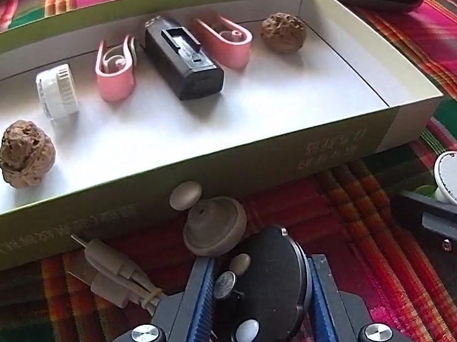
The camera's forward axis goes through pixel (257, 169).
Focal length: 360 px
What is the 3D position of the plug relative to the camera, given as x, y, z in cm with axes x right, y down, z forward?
(-1.7, 1.7, 12.4)

